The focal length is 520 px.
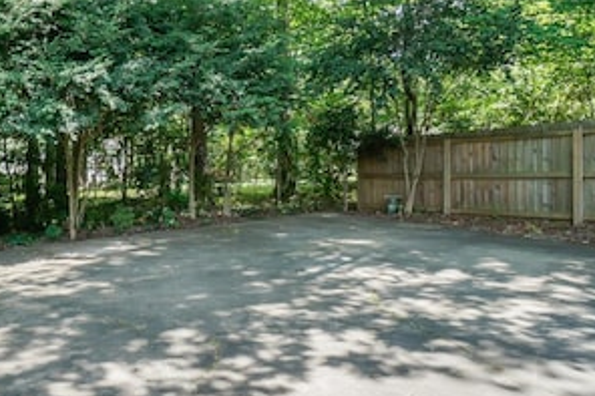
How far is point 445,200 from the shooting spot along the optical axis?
417 inches

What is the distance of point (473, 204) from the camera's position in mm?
10221

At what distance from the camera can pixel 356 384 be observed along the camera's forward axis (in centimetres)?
289

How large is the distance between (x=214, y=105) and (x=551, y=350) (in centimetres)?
621

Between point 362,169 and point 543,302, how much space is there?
7.65m

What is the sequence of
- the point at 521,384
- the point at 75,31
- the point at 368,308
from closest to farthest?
the point at 521,384 → the point at 368,308 → the point at 75,31

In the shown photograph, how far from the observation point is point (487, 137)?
9.91 m

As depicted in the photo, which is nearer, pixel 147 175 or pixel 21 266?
pixel 21 266

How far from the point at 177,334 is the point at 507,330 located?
2.19 metres

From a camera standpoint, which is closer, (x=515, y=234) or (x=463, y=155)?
(x=515, y=234)

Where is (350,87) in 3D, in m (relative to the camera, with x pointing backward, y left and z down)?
(-9.93, -0.87, -2.08)

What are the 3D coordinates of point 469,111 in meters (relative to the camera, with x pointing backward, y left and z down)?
(-13.31, -3.84, -2.10)

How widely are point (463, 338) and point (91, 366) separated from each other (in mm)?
2343

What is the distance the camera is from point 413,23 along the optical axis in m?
9.32

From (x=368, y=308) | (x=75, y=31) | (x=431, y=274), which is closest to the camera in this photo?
(x=368, y=308)

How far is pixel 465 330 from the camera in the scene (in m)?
3.85

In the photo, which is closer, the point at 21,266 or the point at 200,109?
the point at 21,266

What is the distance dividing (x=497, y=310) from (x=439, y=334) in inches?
32.5

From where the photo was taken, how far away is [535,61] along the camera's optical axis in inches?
473

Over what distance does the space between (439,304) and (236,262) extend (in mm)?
2305

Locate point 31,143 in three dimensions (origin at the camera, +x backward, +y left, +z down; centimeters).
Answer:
(-823, 467, -94)

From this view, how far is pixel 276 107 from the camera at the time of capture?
8.83 meters

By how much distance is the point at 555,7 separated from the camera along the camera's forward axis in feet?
29.3
